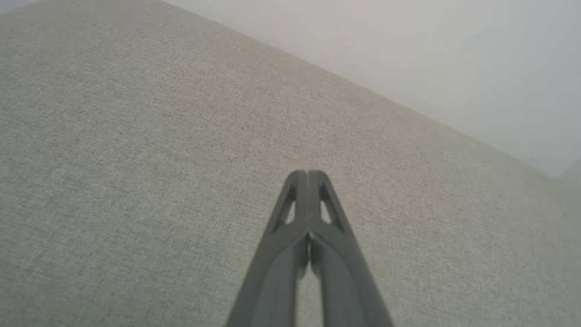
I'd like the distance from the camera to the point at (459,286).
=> 26.1 centimeters.
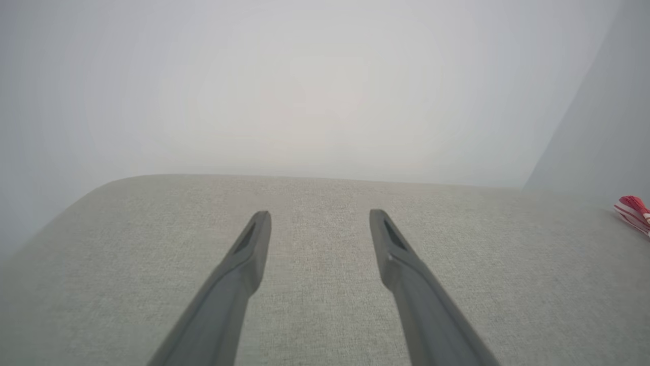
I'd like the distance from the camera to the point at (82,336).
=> 18.4 centimeters.
